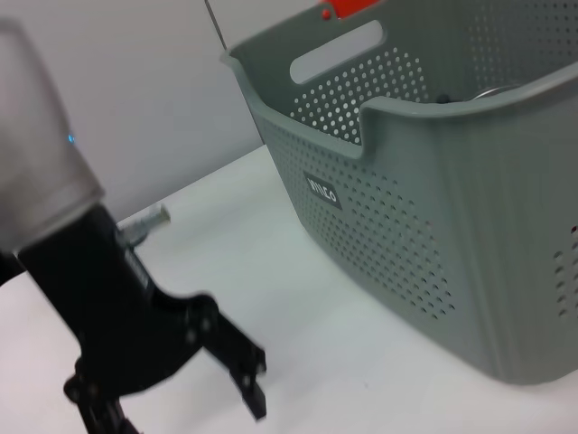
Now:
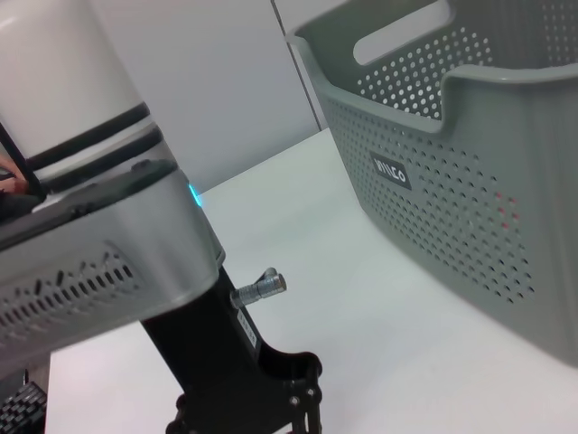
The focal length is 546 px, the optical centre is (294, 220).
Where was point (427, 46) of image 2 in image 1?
[361, 66]
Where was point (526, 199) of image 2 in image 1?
[441, 223]
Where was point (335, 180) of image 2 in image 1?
[276, 195]
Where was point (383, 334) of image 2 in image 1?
[318, 351]
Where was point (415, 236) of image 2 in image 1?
[348, 253]
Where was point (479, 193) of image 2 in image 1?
[400, 215]
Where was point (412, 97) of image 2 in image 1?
[348, 115]
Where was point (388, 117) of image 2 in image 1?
[316, 141]
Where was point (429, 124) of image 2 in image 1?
[352, 149]
